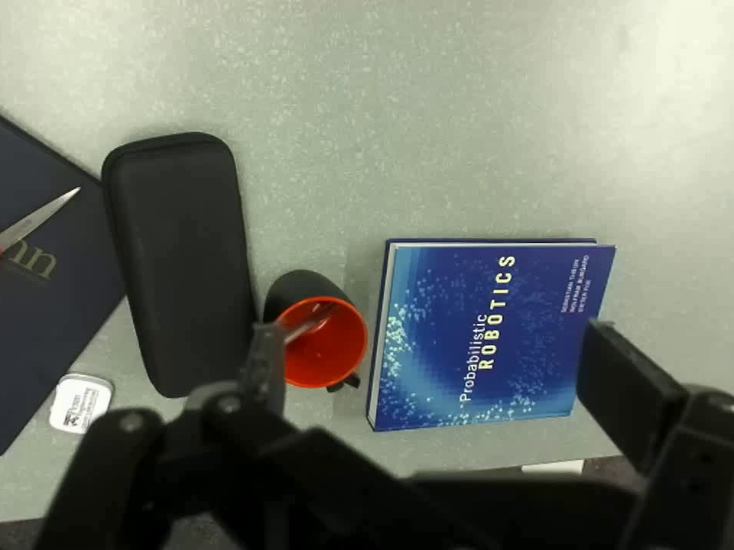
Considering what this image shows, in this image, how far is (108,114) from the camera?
440 millimetres

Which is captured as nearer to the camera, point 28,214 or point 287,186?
point 28,214

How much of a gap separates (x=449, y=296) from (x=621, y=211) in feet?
0.71

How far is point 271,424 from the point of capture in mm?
107

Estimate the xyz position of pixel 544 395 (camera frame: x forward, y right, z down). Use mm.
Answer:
(634, 194, 132)

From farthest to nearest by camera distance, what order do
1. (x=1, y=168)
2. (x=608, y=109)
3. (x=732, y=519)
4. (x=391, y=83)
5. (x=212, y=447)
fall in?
(x=608, y=109), (x=391, y=83), (x=1, y=168), (x=212, y=447), (x=732, y=519)

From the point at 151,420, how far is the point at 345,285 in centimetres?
44.9

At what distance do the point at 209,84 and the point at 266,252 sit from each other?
15.5 centimetres

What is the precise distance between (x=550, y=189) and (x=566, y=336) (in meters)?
0.15

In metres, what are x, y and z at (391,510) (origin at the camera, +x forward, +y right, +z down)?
(0.079, 0.003, 0.033)

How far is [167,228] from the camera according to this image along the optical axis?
42.6cm

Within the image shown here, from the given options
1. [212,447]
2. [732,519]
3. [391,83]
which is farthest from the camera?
[391,83]

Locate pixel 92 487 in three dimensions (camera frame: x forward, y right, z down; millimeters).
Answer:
(88, -45, 35)

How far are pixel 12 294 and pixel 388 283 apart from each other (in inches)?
13.11

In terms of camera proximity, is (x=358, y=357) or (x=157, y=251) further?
(x=358, y=357)

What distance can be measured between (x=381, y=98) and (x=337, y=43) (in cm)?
5.9

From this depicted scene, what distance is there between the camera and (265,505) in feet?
0.31

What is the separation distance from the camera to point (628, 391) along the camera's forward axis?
0.14 m

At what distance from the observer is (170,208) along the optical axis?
422mm

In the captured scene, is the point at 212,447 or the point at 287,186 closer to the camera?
the point at 212,447

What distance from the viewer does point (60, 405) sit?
51.7 cm

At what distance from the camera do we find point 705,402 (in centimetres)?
12.1

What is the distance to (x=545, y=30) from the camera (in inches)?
20.28
